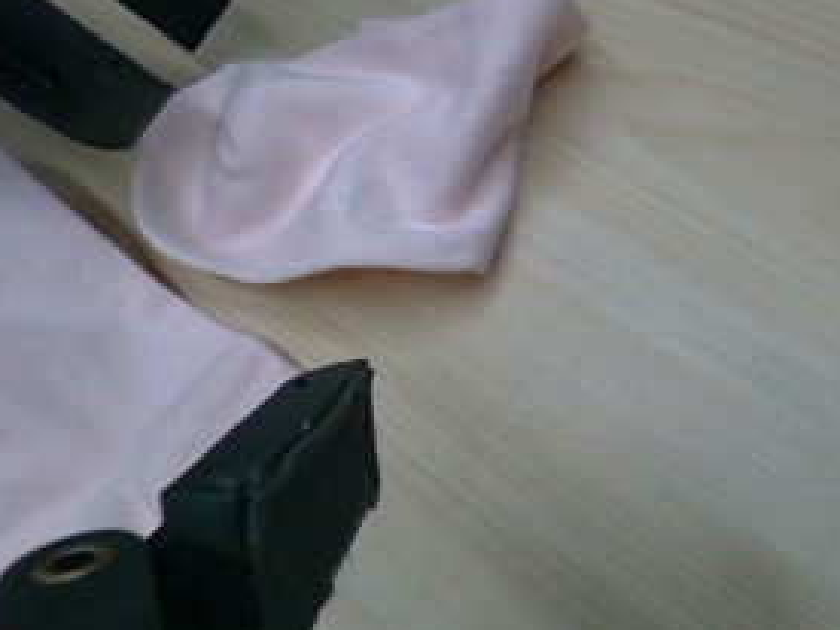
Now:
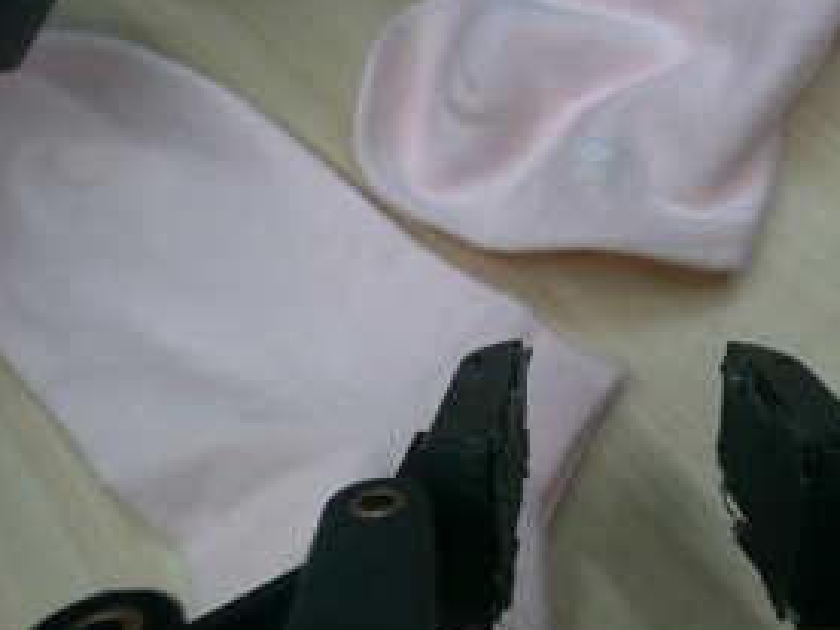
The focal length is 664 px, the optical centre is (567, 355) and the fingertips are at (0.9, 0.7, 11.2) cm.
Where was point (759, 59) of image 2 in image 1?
[469, 92]
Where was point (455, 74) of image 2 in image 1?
[220, 139]
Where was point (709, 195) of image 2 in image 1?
[450, 211]
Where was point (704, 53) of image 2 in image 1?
[435, 95]
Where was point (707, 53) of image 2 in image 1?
[437, 94]
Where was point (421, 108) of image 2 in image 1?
[200, 172]
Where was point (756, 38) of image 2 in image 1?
[467, 76]
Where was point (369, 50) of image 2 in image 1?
[149, 129]
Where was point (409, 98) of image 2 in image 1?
[190, 166]
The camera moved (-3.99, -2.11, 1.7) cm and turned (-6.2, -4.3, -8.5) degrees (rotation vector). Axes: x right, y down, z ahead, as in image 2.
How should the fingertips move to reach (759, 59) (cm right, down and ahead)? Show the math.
Same point in image 1: (469, 92)
Lens distortion: small
With the camera's turn undone = (469, 92) rotated by (6.2, 4.3, 8.5) degrees = (563, -2)
Shift in x = 563 - 759 = -196 px
Pixels from centre = 563 - 567 = -4 px
Depth = (focal length * move right - pixels from centre * move ahead) / shift = (664 * (-3.99) - (-4) * 1.7) / (-196) = (-2649.36 - (-6.8)) / (-196) = -2642.56 / (-196) = 13.5 cm
Right of the camera = (x - centre x) * depth / focal length = (759 - 567) * 13.5 / 664 = 3.9 cm
Down from the camera = (y - centre y) * depth / focal length = (59 - 355) * 13.5 / 664 = -6.0 cm
From the fingertips = (right, down, depth) - fingertips = (3.9, -6.0, 13.5) - (0.9, 0.7, 11.2) = (3.0, -6.7, 2.3) cm
If I closed now, would that point be between the fingertips? no
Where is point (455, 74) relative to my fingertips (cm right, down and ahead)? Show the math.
Same point in image 1: (220, 139)
Lens distortion: small
With the camera's turn undone = (220, 139) rotated by (6.2, 4.3, 8.5) degrees = (308, 19)
Shift in x = 308 - 455 = -147 px
Pixels from centre = 308 - 567 = -259 px
Depth = (focal length * move right - pixels from centre * move ahead) / shift = (664 * (-3.99) - (-259) * 1.7) / (-147) = (-2649.36 - (-440.3)) / (-147) = -2209.06 / (-147) = 15.0 cm
Right of the camera = (x - centre x) * depth / focal length = (455 - 567) * 15.0 / 664 = -2.5 cm
Down from the camera = (y - centre y) * depth / focal length = (74 - 355) * 15.0 / 664 = -6.3 cm
From the fingertips = (right, down, depth) - fingertips = (-2.5, -6.3, 15.0) - (0.9, 0.7, 11.2) = (-3.4, -7.0, 3.8) cm
If I closed now, would that point be between the fingertips? no
